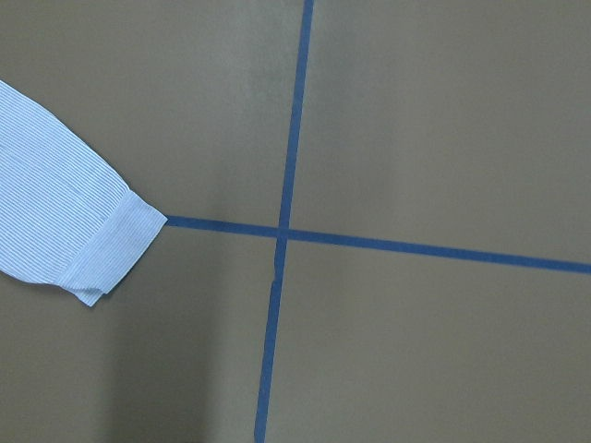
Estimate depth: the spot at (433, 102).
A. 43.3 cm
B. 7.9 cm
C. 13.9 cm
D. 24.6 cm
A.
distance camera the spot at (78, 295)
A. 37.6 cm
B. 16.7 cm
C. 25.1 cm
A.
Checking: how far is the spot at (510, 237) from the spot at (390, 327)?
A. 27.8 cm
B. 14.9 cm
B.
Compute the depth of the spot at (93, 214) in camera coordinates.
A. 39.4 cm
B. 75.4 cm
A.
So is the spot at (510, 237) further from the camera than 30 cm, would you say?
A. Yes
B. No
A.
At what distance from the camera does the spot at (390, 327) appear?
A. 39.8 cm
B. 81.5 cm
A.
